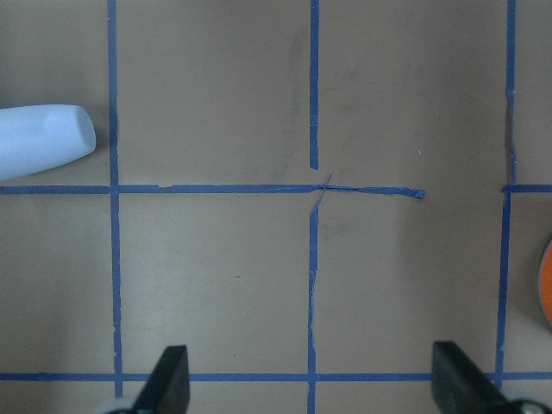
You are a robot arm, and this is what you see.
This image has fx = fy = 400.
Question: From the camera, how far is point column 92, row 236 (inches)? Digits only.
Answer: 19.4

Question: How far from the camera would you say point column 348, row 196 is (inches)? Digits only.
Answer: 19.3

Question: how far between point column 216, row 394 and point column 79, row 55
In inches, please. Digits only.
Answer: 17.7

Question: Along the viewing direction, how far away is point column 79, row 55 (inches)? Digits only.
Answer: 18.9

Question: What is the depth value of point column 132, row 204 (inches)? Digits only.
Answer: 19.3

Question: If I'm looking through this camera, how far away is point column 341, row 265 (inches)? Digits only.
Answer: 19.5

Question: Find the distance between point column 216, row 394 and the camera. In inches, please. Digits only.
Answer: 19.9

